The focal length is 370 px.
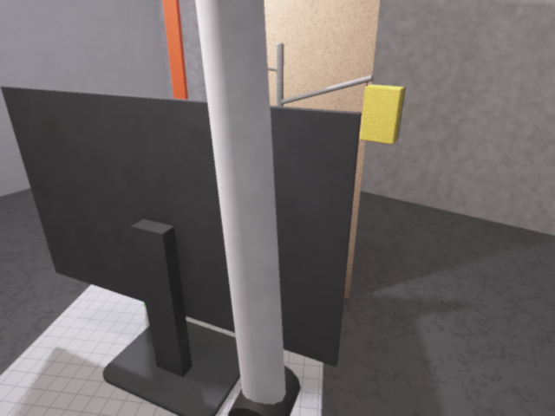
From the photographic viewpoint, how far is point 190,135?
447 mm

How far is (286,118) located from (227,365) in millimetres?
449

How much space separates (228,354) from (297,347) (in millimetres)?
195

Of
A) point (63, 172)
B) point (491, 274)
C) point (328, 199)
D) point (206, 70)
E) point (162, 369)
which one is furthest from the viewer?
point (491, 274)

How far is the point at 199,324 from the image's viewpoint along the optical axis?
73.5cm

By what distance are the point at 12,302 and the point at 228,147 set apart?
2073mm

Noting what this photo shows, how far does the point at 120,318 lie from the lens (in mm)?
751

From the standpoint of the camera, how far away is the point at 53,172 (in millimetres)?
582

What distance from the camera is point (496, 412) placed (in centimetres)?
128.6

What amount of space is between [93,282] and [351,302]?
1403 mm

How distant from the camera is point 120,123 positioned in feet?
1.594

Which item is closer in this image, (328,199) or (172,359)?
(328,199)

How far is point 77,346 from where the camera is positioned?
682 millimetres

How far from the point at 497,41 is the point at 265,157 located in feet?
8.588

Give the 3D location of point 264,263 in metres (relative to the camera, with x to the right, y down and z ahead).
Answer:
(-0.011, 0.047, 0.314)

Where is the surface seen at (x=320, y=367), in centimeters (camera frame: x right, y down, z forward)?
(7.5, 27.8, 63.8)

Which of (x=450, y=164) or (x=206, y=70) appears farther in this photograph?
(x=450, y=164)

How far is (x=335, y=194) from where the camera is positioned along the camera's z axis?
0.399 m

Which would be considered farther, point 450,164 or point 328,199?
point 450,164

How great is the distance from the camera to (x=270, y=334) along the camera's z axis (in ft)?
1.131

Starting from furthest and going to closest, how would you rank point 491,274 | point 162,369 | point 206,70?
point 491,274
point 162,369
point 206,70

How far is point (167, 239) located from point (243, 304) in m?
0.220

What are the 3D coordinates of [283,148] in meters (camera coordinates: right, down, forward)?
(0.006, -0.065, 0.403)
